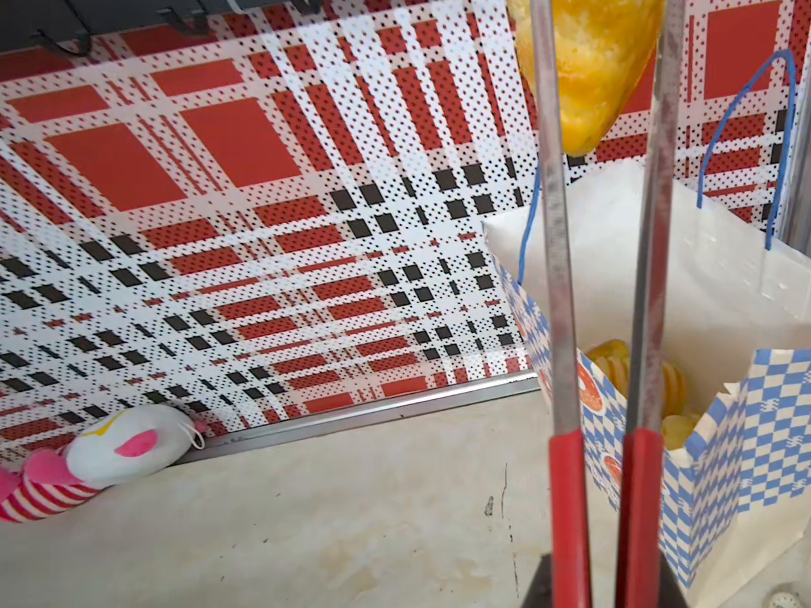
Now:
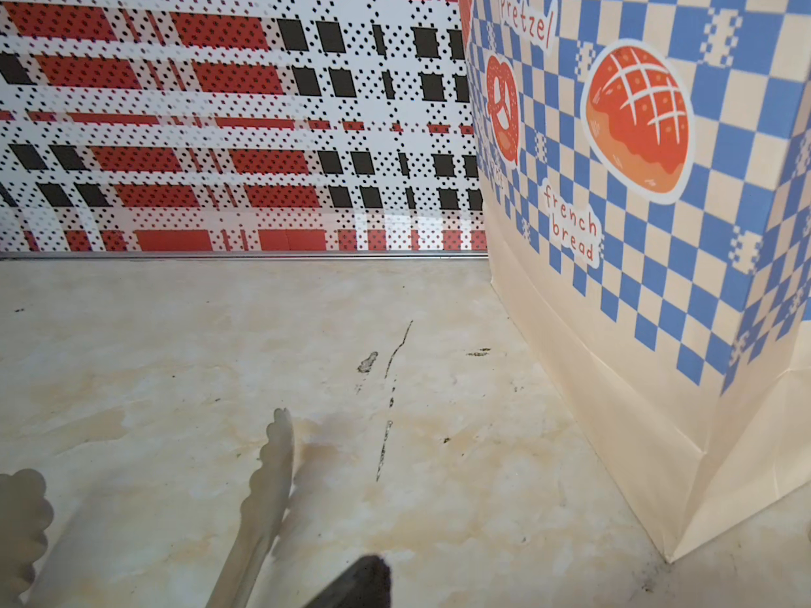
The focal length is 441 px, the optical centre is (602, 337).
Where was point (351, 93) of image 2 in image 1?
[430, 297]
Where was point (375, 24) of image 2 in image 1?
[440, 259]
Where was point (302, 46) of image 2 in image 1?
[395, 281]
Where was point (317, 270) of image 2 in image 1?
[434, 423]
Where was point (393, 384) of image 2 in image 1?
[509, 523]
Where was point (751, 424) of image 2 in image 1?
[716, 568]
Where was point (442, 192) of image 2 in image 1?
[500, 336]
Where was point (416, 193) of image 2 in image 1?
[482, 340]
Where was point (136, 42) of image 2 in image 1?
[293, 306]
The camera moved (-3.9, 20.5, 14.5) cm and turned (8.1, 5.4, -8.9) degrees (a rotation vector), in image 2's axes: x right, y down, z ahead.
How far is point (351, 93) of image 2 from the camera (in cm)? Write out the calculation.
In image 1: (430, 297)
Lens distortion: small, but non-square pixels can throw off triangulation
Estimated depth ≈ 40.7 cm
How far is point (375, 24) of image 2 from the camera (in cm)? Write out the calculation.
In image 1: (440, 259)
Lens distortion: small, but non-square pixels can throw off triangulation
Estimated depth ≈ 37.8 cm
